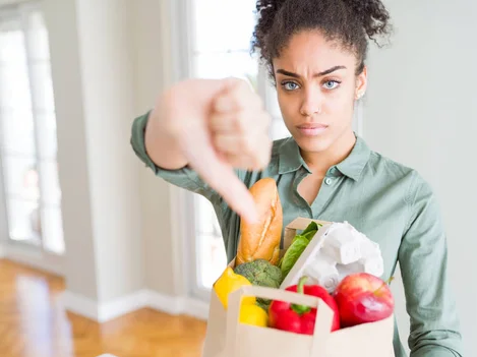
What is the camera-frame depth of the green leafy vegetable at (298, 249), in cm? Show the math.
Edges: (320, 224), (282, 278)
Real size across the view ≈ 9.4 cm
Size in the image = sqrt((320 - 282)^2 + (278 - 224)^2) = 66 px
Focal length ≈ 560 px
Depth = focal length * real size / size in the image = 560 * 9.4 / 66 = 79.8 cm
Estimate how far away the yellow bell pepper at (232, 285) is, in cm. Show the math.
Edges: (213, 285), (251, 285)
Real size across the view ≈ 4.6 cm
Size in the image = 251 - 213 = 38 px
Depth = focal length * real size / size in the image = 560 * 4.6 / 38 = 67.8 cm
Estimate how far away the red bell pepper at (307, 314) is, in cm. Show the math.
Edges: (268, 310), (338, 310)
Real size across the view ≈ 7.8 cm
Size in the image = 338 - 268 = 70 px
Depth = focal length * real size / size in the image = 560 * 7.8 / 70 = 62.4 cm
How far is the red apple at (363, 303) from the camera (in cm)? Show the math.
Edges: (336, 304), (391, 291)
Real size across the view ≈ 6.5 cm
Size in the image = sqrt((391 - 336)^2 + (304 - 291)^2) = 57 px
Depth = focal length * real size / size in the image = 560 * 6.5 / 57 = 63.9 cm
